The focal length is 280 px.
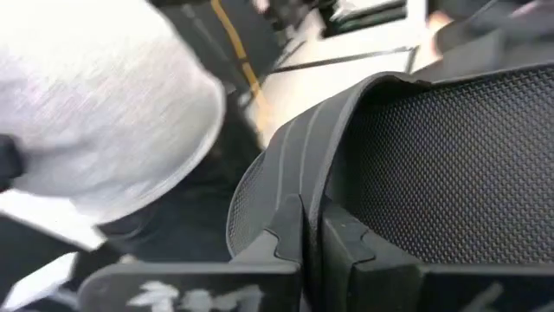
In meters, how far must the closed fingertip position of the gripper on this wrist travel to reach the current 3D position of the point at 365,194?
0.07

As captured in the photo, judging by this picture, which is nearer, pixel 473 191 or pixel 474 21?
pixel 473 191

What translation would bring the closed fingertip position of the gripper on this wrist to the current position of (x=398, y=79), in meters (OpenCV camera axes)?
(0.045, -0.055, 0.021)

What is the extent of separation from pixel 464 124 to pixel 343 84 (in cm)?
212.7

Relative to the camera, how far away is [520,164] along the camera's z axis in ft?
0.43

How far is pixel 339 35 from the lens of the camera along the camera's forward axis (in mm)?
797

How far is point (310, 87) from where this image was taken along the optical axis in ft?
7.77

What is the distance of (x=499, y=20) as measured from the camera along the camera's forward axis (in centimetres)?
45.6

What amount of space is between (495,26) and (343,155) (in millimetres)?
482

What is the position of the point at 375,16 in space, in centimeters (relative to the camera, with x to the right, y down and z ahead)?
(25.4, -37.2, 73.3)

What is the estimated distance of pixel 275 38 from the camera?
2.87 metres

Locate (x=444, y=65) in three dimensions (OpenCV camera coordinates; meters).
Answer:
(0.271, -0.152, 0.454)

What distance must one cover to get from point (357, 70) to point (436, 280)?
2326mm

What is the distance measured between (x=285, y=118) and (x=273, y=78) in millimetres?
726

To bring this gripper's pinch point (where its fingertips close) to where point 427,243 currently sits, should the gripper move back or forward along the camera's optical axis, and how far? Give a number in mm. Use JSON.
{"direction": "forward", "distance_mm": 33}

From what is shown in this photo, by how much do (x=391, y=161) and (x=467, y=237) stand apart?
51 mm

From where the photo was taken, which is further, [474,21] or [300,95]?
[300,95]

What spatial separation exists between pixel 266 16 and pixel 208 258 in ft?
9.06

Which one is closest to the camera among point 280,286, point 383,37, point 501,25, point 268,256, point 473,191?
point 280,286

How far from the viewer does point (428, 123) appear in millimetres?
151

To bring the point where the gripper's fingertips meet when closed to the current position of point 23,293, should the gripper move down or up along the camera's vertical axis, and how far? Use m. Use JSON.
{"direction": "down", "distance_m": 0.399}

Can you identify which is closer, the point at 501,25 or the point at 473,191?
the point at 473,191

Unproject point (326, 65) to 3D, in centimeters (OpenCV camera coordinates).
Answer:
(42.2, -81.4, 245.1)

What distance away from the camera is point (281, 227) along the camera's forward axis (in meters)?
0.07

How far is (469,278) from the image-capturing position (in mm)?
35

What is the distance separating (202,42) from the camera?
2.38m

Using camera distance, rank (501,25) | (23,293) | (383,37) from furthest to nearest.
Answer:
1. (383,37)
2. (23,293)
3. (501,25)
